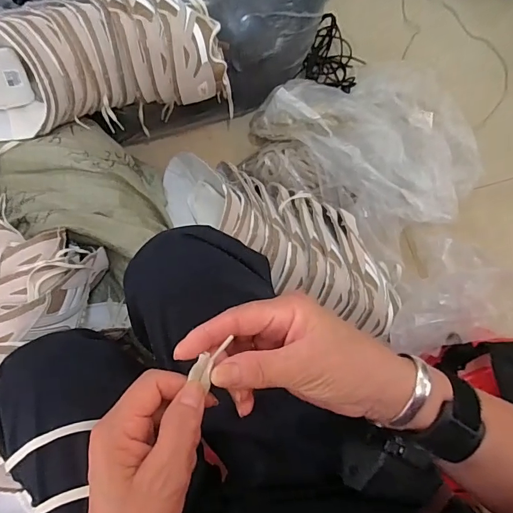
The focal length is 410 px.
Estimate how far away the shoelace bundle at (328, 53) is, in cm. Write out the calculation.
Endpoints: (332, 13), (304, 79)
Physical size ≈ 14.9 cm
Size in pixels = √((332 − 304)² + (79 − 13)²) = 72 px
Distance from the camera = focal length × physical size / size in pixels = 410 × 14.9 / 72 = 84.8 cm
